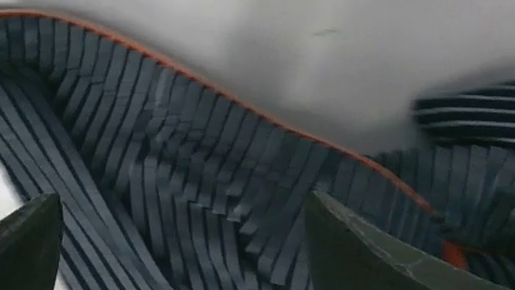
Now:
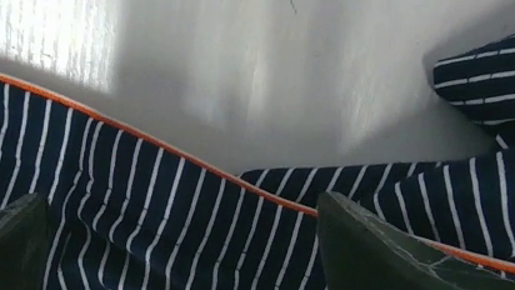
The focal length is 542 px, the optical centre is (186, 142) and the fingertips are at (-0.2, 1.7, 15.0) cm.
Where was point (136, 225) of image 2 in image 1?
[188, 140]
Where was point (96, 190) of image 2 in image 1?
[160, 115]
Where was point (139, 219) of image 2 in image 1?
[190, 136]
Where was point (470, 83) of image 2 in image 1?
[435, 113]
